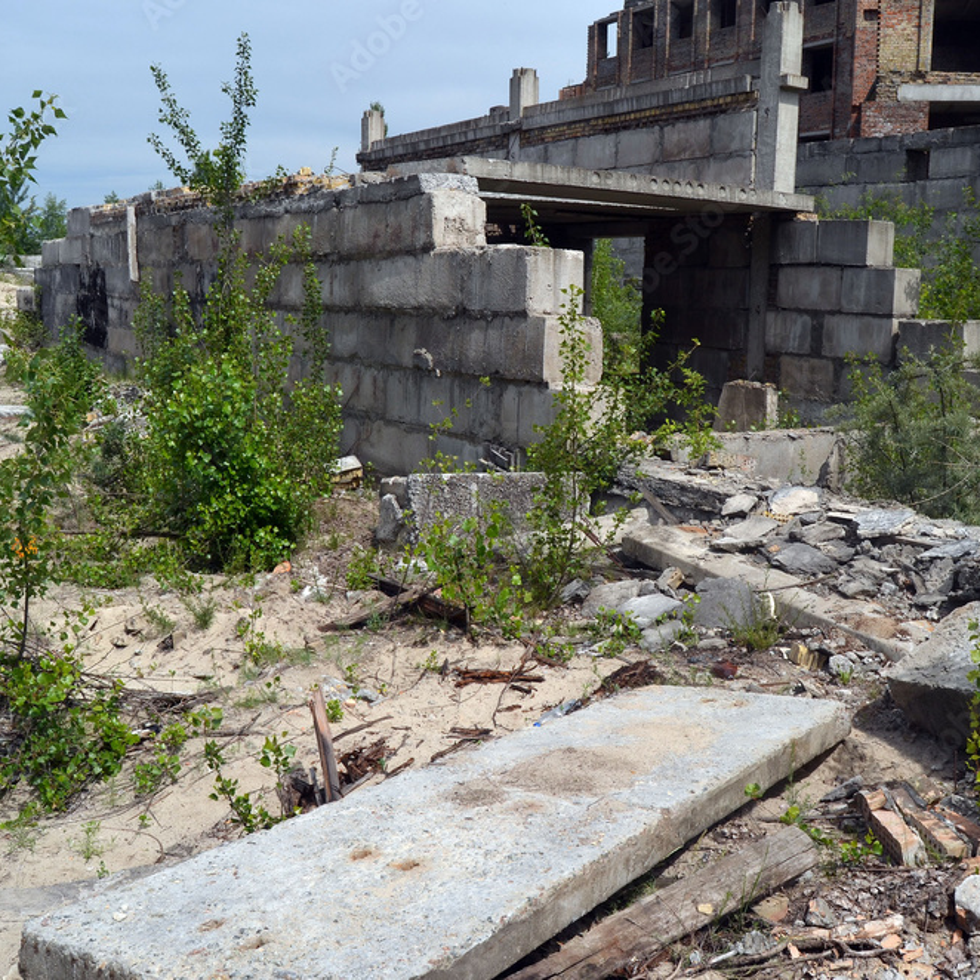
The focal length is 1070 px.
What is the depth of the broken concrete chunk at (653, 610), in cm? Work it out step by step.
Endpoints: (617, 610), (682, 602)
Actual size ≈ 30.0 cm
Size in pixels = √((682 - 617)² + (610 - 602)²) = 65 px
Depth = focal length · actual size / size in pixels = 1070 · 30.0 / 65 = 493.8 cm
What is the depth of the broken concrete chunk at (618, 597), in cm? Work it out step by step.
Endpoints: (581, 605), (654, 583)
Actual size ≈ 36.4 cm
Size in pixels = √((654 - 581)² + (605 - 583)²) = 76 px
Depth = focal length · actual size / size in pixels = 1070 · 36.4 / 76 = 512.5 cm
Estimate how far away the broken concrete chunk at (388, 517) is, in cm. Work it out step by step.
Endpoints: (395, 495), (386, 547)
Actual size ≈ 29.3 cm
Size in pixels = √((395 - 386)² + (547 - 495)²) = 53 px
Depth = focal length · actual size / size in pixels = 1070 · 29.3 / 53 = 591.5 cm
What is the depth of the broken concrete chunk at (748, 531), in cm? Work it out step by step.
Endpoints: (714, 548), (773, 518)
Actual size ≈ 34.4 cm
Size in pixels = √((773 - 714)² + (548 - 518)²) = 66 px
Depth = focal length · actual size / size in pixels = 1070 · 34.4 / 66 = 557.7 cm
